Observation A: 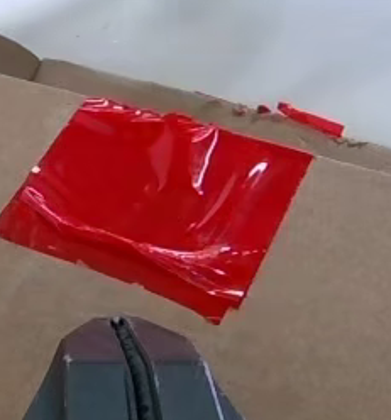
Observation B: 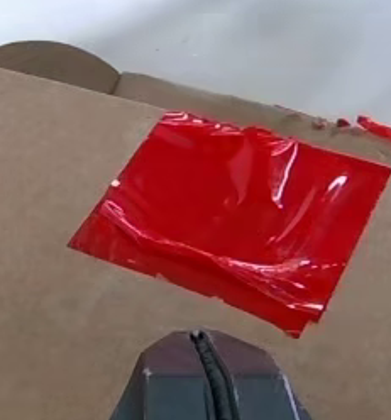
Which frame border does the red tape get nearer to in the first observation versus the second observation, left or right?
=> left
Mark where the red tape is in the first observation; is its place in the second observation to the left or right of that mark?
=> right
